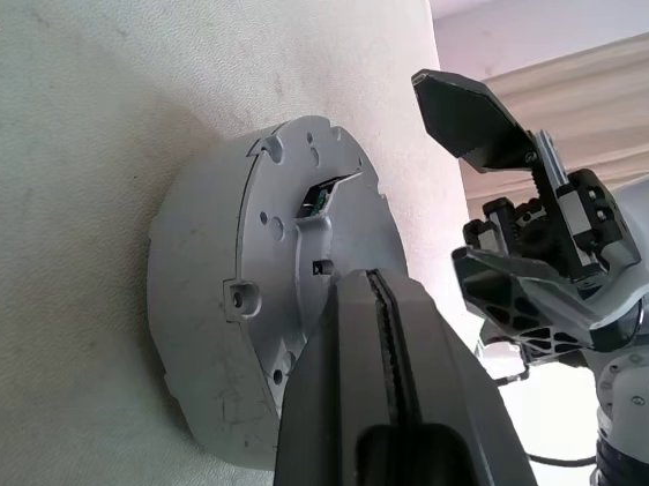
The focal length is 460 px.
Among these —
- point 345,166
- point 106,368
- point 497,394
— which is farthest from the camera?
point 345,166

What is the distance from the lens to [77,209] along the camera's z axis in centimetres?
9.7

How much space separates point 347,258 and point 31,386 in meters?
0.075

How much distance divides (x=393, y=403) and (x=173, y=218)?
6.2 centimetres

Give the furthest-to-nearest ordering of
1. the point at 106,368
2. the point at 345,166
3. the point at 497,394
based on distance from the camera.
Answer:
the point at 345,166
the point at 106,368
the point at 497,394

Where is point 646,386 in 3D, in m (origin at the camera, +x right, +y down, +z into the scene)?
(0.163, 0.073, 0.229)

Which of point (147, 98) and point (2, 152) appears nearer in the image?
point (2, 152)

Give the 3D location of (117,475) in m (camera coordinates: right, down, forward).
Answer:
(-0.045, 0.050, 0.096)

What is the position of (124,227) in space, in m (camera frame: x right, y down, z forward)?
(-0.048, -0.004, 0.108)

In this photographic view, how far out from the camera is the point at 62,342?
3.53 inches

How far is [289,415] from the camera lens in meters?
0.063

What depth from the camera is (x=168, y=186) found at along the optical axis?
124 mm

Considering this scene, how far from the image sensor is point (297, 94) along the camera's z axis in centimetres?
20.6

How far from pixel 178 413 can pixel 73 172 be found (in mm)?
64

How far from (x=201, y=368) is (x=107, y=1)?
9.3cm

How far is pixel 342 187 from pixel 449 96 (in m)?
0.086

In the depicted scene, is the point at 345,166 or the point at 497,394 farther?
the point at 345,166

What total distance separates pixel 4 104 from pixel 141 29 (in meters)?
0.049

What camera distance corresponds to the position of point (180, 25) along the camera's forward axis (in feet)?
0.447

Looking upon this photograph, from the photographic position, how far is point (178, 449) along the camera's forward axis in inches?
4.41

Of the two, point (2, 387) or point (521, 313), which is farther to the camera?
point (521, 313)

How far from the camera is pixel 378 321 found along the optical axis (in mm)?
75

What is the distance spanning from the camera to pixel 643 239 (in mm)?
173
